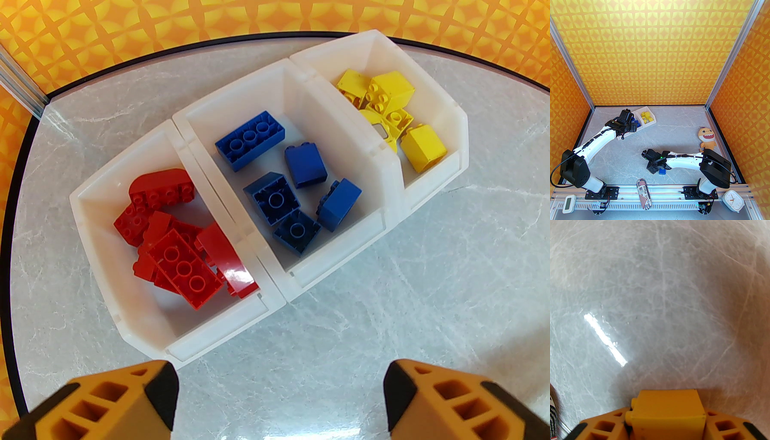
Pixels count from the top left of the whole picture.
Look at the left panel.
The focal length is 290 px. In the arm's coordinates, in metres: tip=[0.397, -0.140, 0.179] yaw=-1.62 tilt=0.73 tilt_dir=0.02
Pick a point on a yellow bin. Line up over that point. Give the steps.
Yellow bin: pixel (461, 124)
Spot straight below the gripper: (270, 326)
Offset right in the picture ≈ 0.194 m
Offset up in the picture ≈ 0.179 m
Picture right, in the arm's axes = (cos(yaw), sin(yaw)) = (cos(-1.62), sin(-1.62)) = (-0.049, -0.999)
Picture up, in the arm's axes = (-sin(yaw), cos(yaw)) = (0.999, -0.049)
Move = offset right × picture right + offset up × picture up = 0.194 × (-0.049, -0.999) + 0.179 × (0.999, -0.049) = (0.169, -0.203) m
New position = tip + move = (0.397, -0.140) + (0.169, -0.203) = (0.566, -0.343) m
Length of the move = √(0.169² + (-0.203)²) = 0.264 m
Lined up already (within 0.02 m)? 0.264 ≥ 0.02, so no
